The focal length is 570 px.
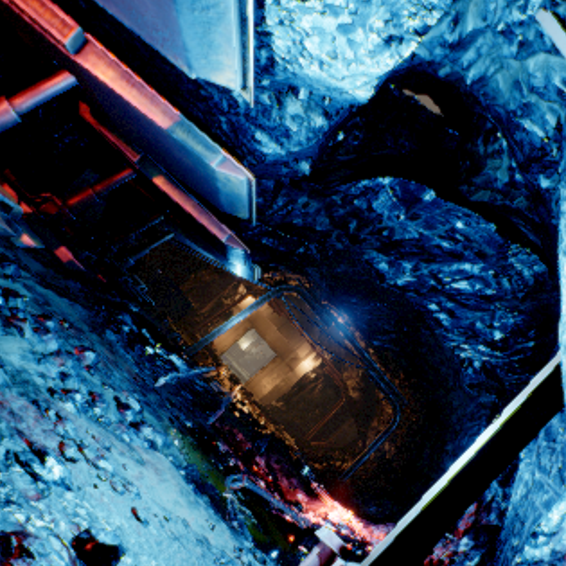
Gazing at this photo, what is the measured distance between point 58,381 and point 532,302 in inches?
220

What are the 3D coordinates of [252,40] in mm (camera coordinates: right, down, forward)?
(-145, -1216, 3340)

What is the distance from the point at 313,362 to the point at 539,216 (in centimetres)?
2167

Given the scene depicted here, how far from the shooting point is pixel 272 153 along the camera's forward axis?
5579mm

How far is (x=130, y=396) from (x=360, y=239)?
11.9 feet

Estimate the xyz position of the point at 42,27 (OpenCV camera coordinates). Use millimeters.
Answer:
(-2095, -2147, 5777)

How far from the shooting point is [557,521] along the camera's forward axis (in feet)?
10.0

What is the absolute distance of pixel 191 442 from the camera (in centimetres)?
674

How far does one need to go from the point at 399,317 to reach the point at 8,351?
10601 millimetres

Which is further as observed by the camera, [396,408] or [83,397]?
[396,408]

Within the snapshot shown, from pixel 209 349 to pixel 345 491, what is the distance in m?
11.4

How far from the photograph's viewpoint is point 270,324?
27.8 metres

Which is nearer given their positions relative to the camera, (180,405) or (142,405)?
(142,405)

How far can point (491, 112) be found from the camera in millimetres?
5737

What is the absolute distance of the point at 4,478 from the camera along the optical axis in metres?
2.29

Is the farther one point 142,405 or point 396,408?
point 396,408

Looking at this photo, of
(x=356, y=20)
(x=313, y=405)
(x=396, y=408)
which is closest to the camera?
(x=356, y=20)

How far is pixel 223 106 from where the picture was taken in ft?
17.3

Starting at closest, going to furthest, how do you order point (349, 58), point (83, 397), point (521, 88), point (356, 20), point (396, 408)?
1. point (356, 20)
2. point (349, 58)
3. point (83, 397)
4. point (521, 88)
5. point (396, 408)

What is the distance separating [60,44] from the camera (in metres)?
5.80

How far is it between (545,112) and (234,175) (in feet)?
8.98

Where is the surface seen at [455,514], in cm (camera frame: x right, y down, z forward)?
(100, 134, 308)

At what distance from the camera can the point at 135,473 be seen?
3.74 metres
